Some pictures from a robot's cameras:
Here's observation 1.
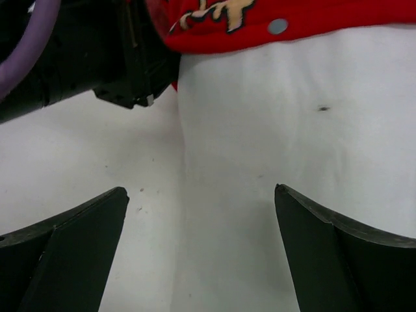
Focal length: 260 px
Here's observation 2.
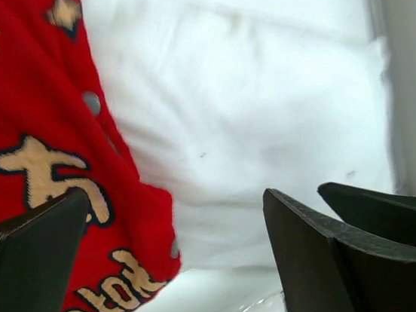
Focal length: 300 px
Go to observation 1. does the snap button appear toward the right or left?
right
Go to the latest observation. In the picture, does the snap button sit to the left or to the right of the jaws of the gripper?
left
